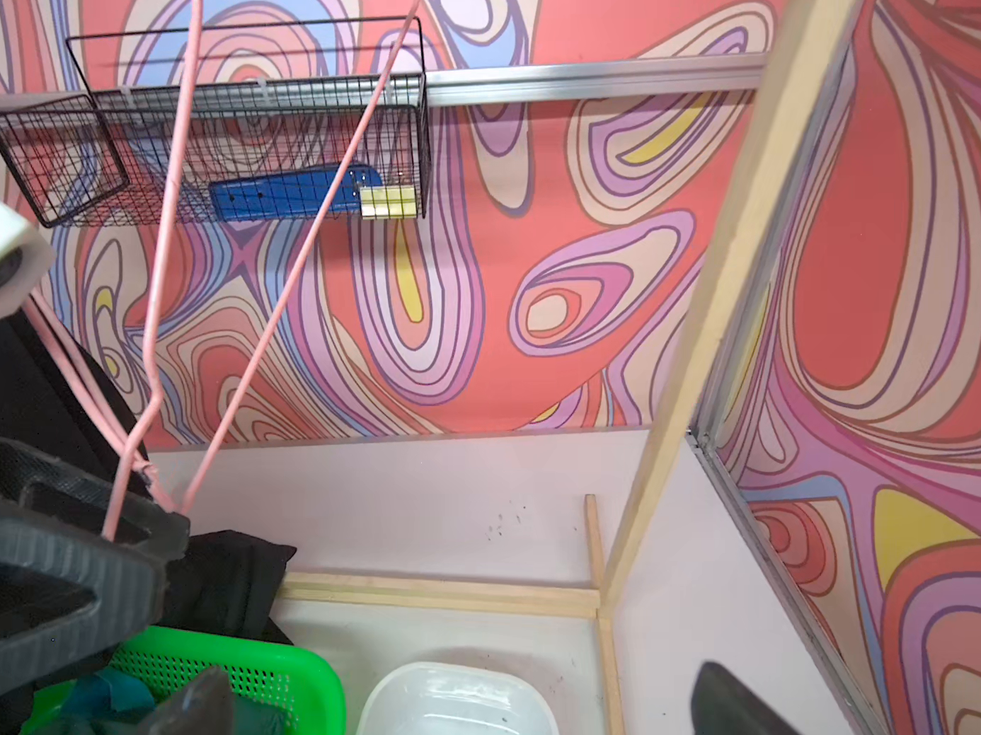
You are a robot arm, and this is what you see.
right of the claw: the green basket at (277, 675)?
A: Yes
B: No
B
How much does the wrist need to advance for the fingertips to be even with the green basket?
A: 56.7 cm
B: 34.7 cm
C: 21.2 cm
D: 92.6 cm
C
